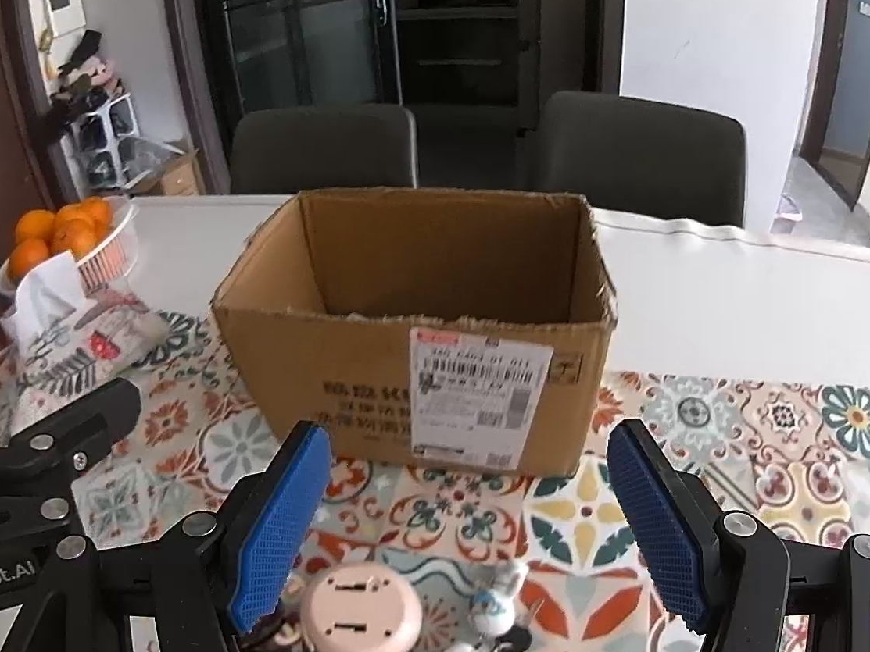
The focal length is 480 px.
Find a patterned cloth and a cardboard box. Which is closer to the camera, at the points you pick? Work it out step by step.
Patterned cloth: at (853, 460), depth ≈ 30.8 cm
Cardboard box: at (437, 326), depth ≈ 24.3 cm
Depths: 24.3 < 30.8
Closer to the camera: cardboard box
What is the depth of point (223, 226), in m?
0.67
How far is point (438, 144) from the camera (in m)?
2.79
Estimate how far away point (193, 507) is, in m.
0.31
